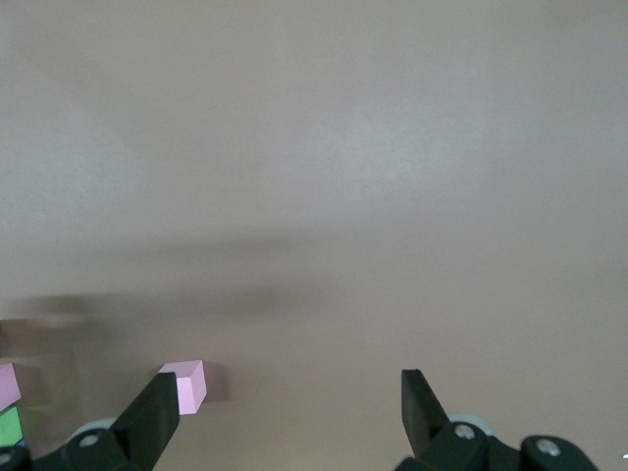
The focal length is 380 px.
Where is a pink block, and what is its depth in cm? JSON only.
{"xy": [188, 372], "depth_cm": 58.8}
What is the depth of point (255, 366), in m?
0.63
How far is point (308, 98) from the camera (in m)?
0.57
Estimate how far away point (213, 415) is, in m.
0.64
